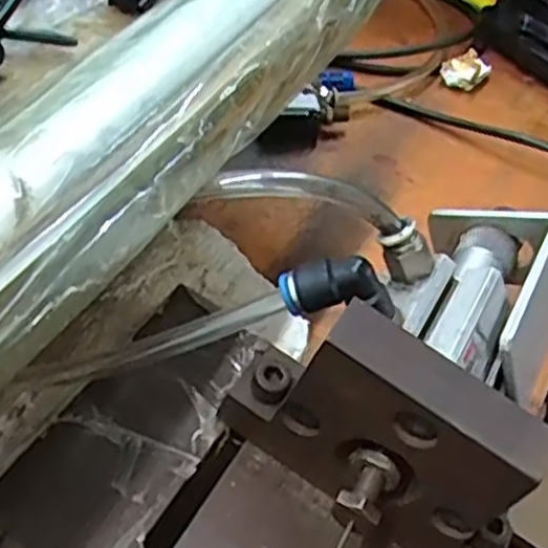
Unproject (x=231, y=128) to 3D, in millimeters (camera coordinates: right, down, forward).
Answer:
(-14, -48, 258)

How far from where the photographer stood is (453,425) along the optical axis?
0.698 ft

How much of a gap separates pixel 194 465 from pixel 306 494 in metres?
0.039

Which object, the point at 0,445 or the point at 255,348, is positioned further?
the point at 255,348

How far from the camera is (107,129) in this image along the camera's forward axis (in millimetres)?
220

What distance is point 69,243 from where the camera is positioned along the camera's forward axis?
0.658ft

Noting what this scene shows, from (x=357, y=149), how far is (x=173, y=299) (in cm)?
21.9

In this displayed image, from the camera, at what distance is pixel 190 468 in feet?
0.852

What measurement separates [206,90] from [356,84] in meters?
0.283

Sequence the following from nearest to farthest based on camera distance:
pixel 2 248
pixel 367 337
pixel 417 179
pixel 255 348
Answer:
1. pixel 2 248
2. pixel 367 337
3. pixel 255 348
4. pixel 417 179

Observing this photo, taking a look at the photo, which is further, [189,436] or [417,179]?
[417,179]

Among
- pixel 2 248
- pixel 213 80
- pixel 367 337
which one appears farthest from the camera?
pixel 213 80

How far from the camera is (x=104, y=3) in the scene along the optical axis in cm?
29.2

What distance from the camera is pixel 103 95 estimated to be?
0.225m

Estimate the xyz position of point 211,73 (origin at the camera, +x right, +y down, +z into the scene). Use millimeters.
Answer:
(-20, -64, 251)

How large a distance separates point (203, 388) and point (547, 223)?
146mm

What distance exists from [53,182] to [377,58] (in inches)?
15.31

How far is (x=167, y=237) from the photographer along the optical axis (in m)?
0.331

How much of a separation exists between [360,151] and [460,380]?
27.3cm

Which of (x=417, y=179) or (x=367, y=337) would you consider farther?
(x=417, y=179)

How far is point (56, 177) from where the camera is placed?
0.669ft

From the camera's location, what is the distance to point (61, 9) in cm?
28.9

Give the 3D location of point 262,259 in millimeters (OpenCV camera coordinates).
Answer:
(-6, -8, 408)
